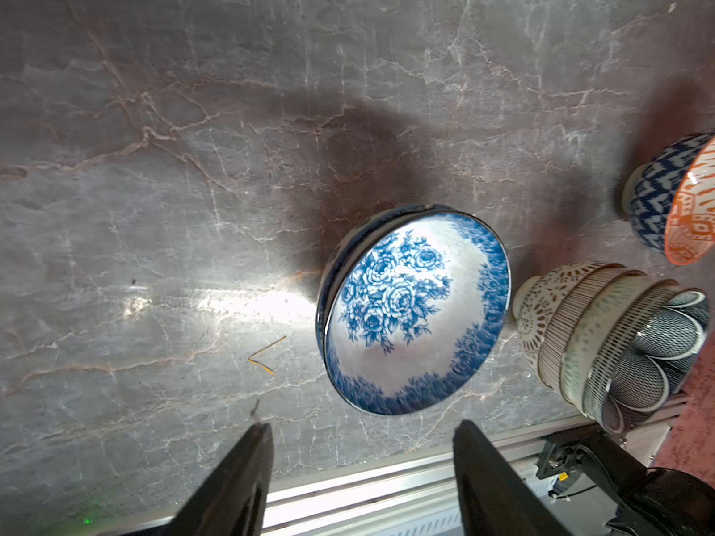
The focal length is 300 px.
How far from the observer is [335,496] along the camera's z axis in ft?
0.969

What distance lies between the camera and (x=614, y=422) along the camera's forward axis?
23.2cm

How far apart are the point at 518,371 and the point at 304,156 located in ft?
1.047

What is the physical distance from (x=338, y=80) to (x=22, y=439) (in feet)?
0.885

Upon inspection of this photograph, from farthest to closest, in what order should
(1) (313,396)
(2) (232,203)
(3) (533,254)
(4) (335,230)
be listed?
1. (3) (533,254)
2. (1) (313,396)
3. (4) (335,230)
4. (2) (232,203)

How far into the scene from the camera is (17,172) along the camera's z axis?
0.463ft

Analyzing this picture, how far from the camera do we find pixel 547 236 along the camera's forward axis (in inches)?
11.27

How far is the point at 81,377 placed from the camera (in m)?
0.179

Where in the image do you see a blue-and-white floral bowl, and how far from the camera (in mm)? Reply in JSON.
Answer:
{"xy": [414, 311], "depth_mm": 219}

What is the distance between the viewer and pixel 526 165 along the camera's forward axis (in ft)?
0.815

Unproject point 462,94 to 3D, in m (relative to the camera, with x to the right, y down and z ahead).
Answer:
(0.073, -0.113, 0.207)

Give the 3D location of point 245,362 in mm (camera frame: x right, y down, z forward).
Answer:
(-79, 62, 214)

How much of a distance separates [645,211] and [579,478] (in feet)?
1.435

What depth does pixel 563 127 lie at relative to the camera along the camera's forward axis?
0.250m

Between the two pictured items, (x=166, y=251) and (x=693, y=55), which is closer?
(x=166, y=251)

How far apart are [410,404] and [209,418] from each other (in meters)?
0.144

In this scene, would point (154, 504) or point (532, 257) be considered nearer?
point (154, 504)

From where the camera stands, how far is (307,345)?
0.752ft
